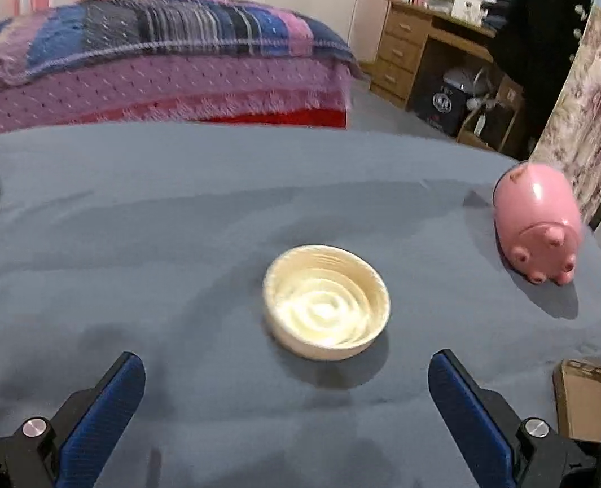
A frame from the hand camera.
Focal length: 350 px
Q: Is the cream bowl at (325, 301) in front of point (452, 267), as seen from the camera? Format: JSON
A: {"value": true}
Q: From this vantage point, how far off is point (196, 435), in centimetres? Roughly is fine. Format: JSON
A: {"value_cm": 12}
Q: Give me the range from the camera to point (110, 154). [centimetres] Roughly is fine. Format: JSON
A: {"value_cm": 24}
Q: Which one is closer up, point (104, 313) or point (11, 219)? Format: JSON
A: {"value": "point (104, 313)"}
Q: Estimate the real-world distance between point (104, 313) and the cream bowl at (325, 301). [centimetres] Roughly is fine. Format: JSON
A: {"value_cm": 11}
